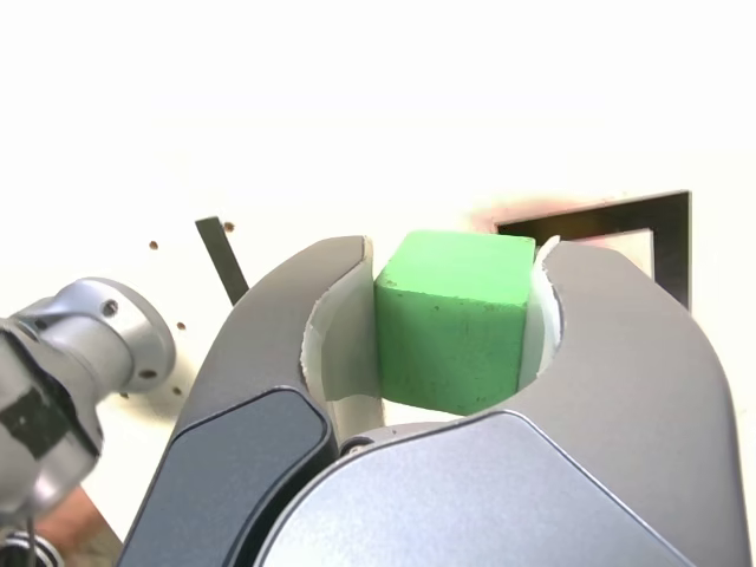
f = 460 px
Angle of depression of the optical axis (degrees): 61
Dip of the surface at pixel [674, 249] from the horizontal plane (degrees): 0
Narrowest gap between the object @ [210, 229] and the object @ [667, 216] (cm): 17.2
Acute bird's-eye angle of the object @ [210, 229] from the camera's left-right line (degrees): 74
